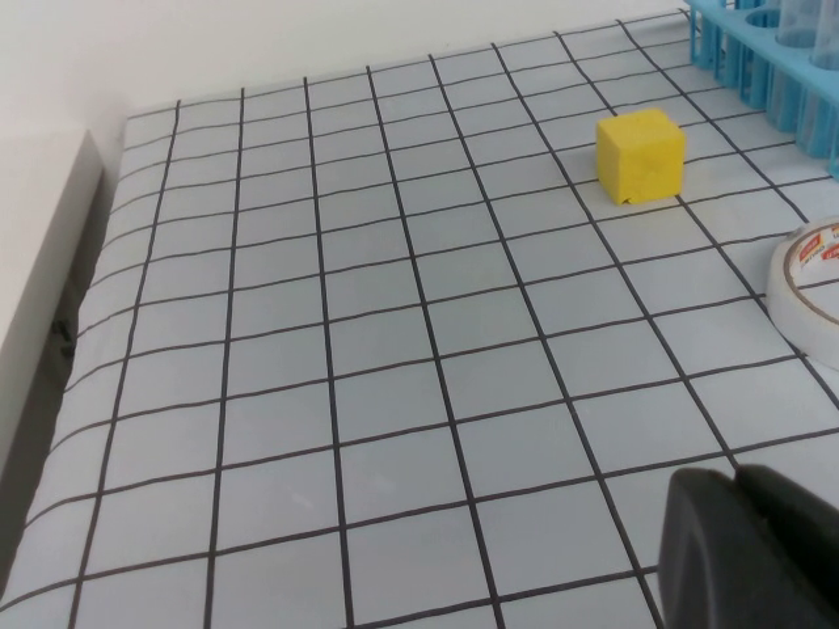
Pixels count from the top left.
Operator: Spin the picture half a turn in its own plane. Which side of the tape roll is the yellow cube at 643,144 on then, right or left?
(A) left (B) right
Robot: B
Operator: Rotate this image 180 degrees: would the yellow cube at 643,144 then appear higher than the tape roll?
(A) no (B) yes
Robot: A
Operator: If you had to point to where the tape roll is, would you point left or right of centre?
(A) left (B) right
Robot: B
Operator: In standard image coordinates, where y grows downward, which of the yellow cube at 643,144 or the tape roll has the larger y value?
(A) the tape roll (B) the yellow cube
Robot: A
